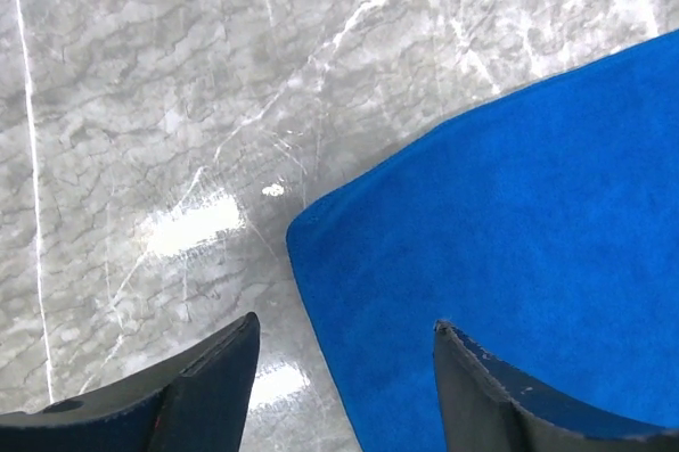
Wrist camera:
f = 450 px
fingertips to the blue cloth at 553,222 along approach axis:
13.9 centimeters.
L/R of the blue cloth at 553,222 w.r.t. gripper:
Right.
